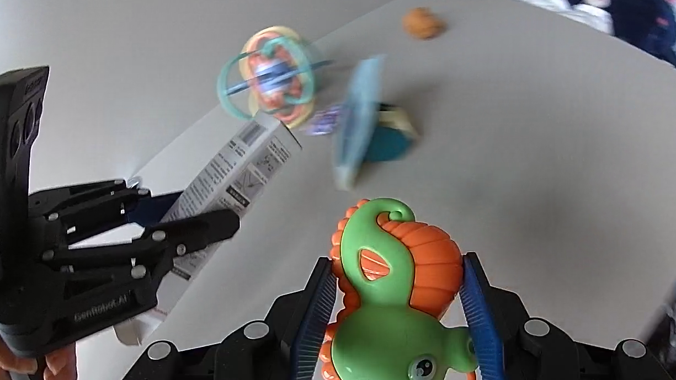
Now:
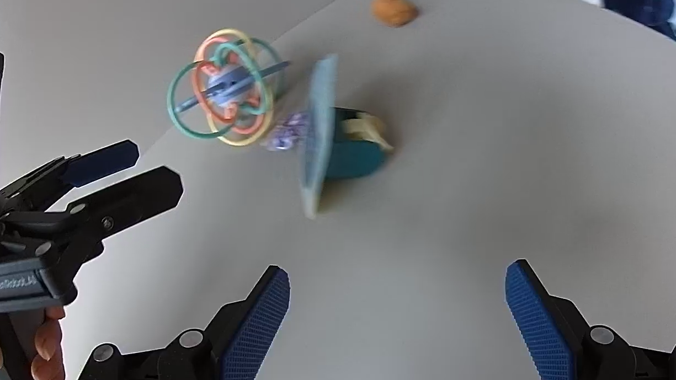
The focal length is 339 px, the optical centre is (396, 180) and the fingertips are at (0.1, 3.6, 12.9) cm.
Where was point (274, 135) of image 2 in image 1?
[313, 122]
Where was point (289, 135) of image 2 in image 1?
[328, 122]
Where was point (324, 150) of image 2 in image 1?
[362, 137]
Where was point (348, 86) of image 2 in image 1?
[385, 84]
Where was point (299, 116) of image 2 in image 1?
[337, 107]
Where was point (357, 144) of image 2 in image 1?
[385, 131]
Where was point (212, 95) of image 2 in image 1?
[259, 83]
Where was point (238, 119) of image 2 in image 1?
[281, 106]
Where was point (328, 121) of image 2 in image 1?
[368, 112]
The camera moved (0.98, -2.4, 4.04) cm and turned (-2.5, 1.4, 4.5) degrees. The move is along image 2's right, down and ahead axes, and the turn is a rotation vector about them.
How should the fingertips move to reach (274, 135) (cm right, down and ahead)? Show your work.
In image 1: (313, 122)
Lens distortion: too large to triangulate
Depth ≈ 25.8 cm
Right of the camera ≈ -9.8 cm
Down from the camera ≈ -3.6 cm
Offset = (right, down, depth) - fingertips = (-9.8, -3.6, 25.8) - (0.1, 3.6, 12.9) = (-9.9, -7.2, 12.9) cm
Between the fingers? no
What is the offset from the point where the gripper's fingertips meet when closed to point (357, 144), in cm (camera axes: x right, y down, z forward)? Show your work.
In image 1: (385, 131)
Lens distortion: small
Corrected for the turn = (385, 131) rotated by (2.5, -1.4, -4.5) degrees = (372, 117)
Parallax in y = 117 - 144 = -27 px
Pixels from centre = 117 - 180 = -63 px
Depth = (focal length · move down - pixels from centre · move ahead) / parallax = (339 · (-2.4) - (-63) · 4.04) / (-27) = (-813.6 - (-254.52)) / (-27) = -559.08 / (-27) = 20.7 cm
Right of the camera = (x - centre x) · depth / focal length = (357 - 396) · 20.7 / 339 = -2.4 cm
Down from the camera = (y - centre y) · depth / focal length = (144 - 180) · 20.7 / 339 = -2.2 cm
Offset = (right, down, depth) - fingertips = (-2.4, -2.2, 20.7) - (0.1, 3.6, 12.9) = (-2.5, -5.8, 7.8) cm
Between the fingers? no
